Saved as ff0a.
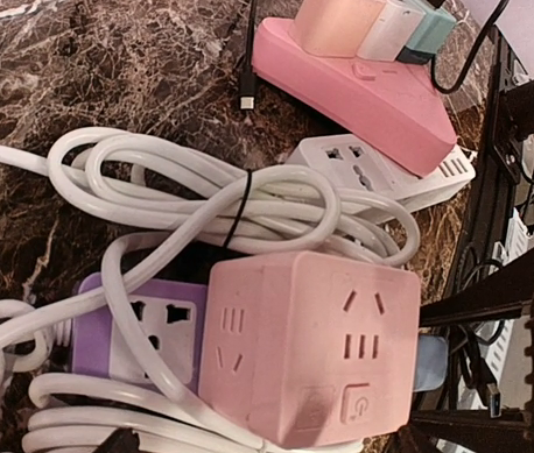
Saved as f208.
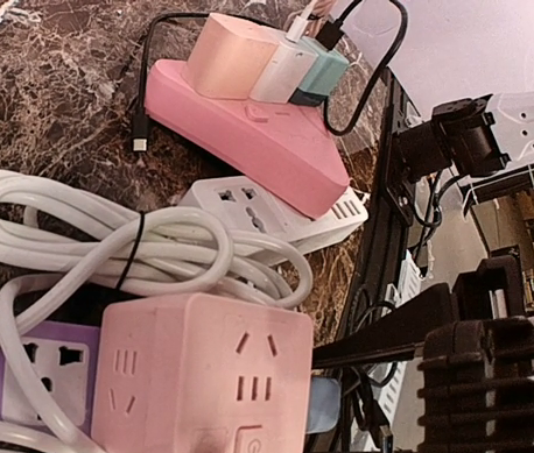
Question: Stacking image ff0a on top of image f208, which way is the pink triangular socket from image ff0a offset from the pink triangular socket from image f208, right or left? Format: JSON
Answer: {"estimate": "right"}

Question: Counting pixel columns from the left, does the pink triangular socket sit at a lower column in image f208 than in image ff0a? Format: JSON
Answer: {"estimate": "yes"}

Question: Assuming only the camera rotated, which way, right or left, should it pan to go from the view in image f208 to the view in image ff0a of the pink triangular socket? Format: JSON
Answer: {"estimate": "left"}

